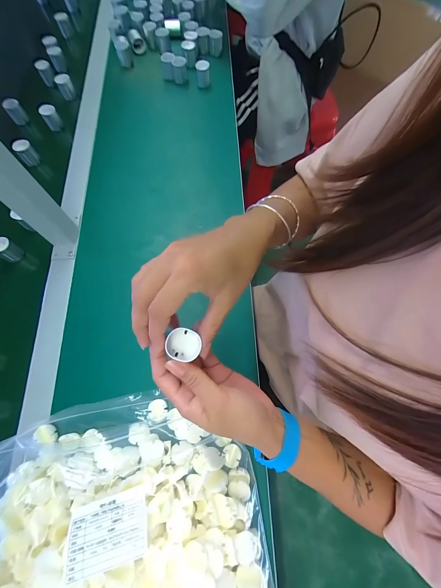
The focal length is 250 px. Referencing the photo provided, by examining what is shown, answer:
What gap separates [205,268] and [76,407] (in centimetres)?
29.5

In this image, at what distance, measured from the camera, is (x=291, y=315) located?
33.9 cm

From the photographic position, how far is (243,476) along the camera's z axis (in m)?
0.298

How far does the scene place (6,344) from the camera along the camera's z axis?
48.4 cm

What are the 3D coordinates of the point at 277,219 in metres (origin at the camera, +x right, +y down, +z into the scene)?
(0.059, -0.075, 0.260)

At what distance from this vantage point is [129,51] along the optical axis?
0.627m

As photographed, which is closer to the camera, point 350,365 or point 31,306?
point 350,365

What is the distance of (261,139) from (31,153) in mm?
695

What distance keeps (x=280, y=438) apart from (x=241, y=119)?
0.929 meters

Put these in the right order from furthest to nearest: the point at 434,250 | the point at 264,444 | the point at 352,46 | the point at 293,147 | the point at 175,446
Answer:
the point at 293,147 → the point at 352,46 → the point at 175,446 → the point at 264,444 → the point at 434,250

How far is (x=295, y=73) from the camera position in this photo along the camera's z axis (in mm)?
744

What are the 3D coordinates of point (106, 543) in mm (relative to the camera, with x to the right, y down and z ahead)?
(-113, 249, 233)

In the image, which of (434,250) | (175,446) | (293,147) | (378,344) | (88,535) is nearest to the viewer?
(434,250)

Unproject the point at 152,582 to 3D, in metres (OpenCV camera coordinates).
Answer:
(-0.067, 0.283, 0.226)

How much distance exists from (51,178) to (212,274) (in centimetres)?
59.8

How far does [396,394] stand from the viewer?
17.4 cm

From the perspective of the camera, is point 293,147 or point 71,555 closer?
point 71,555

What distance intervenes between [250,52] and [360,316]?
953 mm

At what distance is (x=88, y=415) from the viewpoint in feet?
1.093

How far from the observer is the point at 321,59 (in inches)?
29.61

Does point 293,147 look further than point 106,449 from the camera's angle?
Yes

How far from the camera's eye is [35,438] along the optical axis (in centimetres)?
31.2

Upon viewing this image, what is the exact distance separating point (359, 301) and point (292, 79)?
32.99 inches
